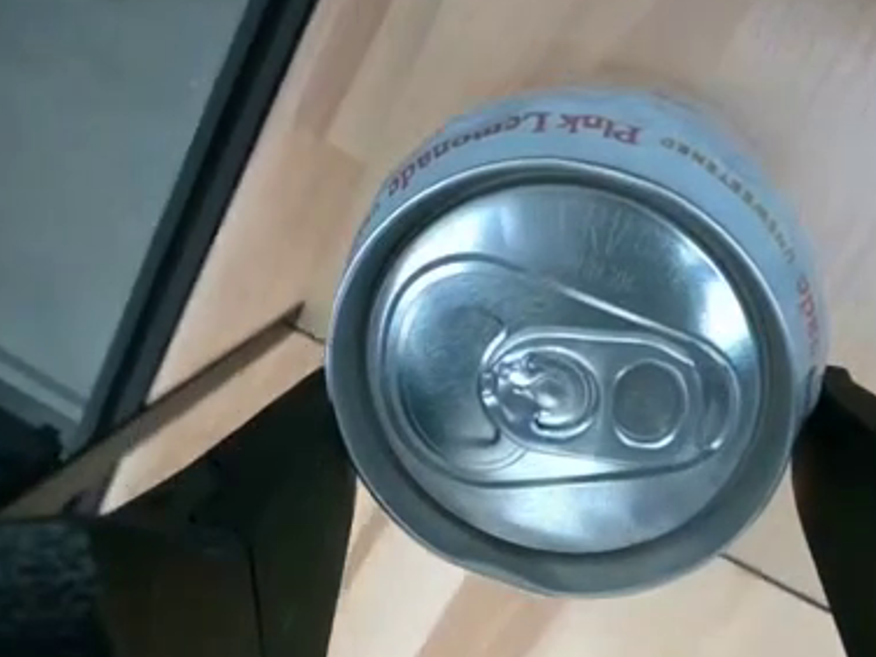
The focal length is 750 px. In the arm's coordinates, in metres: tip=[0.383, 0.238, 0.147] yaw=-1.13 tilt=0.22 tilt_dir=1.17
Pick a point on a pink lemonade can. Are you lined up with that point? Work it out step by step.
Pink lemonade can: at (569, 401)
Going straight down, the gripper lands at: (579, 403)
Gap right in the picture ≈ -0.001 m
Gap up in the picture ≈ 0.008 m
Picture right, in the arm's axes = (cos(yaw), sin(yaw)) = (cos(-1.13), sin(-1.13)) = (0.427, -0.904)
Picture up, in the arm's axes = (-sin(yaw), cos(yaw)) = (0.904, 0.427)
Move = gap right × picture right + gap up × picture up = -0.001 × (0.427, -0.904) + 0.008 × (0.904, 0.427) = (0.007, 0.004) m
New position = tip + move = (0.383, 0.238) + (0.007, 0.004) = (0.390, 0.242) m
Distance to move = √(0.007² + 0.004²) = 0.008 m
Lined up (within 0.02 m)? 0.008 < 0.02, so yes
